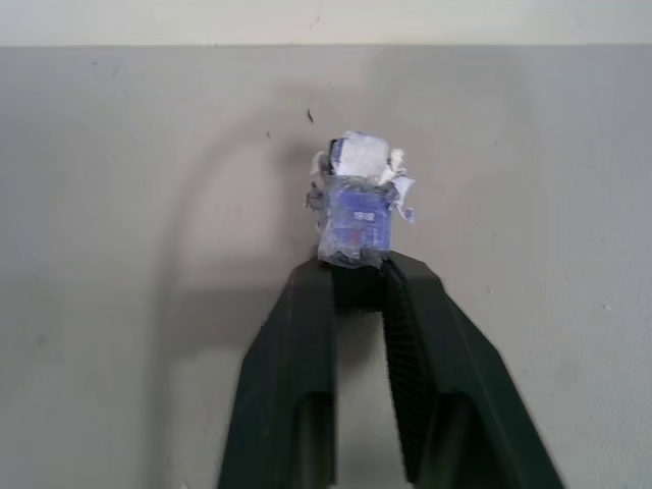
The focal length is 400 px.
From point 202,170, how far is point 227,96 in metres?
0.026

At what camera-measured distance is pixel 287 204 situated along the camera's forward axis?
0.360ft

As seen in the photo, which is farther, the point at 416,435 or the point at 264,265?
the point at 264,265

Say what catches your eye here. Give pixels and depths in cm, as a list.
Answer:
- small crumpled block (357, 212): 9.2 cm

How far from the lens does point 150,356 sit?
0.094m

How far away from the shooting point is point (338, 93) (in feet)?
0.407

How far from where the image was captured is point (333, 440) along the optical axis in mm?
66

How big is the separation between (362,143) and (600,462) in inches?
3.60

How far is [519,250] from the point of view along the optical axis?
0.108 m

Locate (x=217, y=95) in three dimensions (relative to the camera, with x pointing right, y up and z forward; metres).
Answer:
(-0.031, 0.045, 0.121)

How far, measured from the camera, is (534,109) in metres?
0.127

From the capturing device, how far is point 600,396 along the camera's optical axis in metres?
0.095

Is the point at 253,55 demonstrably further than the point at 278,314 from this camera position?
Yes

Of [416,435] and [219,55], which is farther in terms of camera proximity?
[219,55]

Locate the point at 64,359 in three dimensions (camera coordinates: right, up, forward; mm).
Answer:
(-60, -27, 92)

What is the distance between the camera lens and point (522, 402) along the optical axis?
61 mm

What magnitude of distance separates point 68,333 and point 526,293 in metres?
0.114
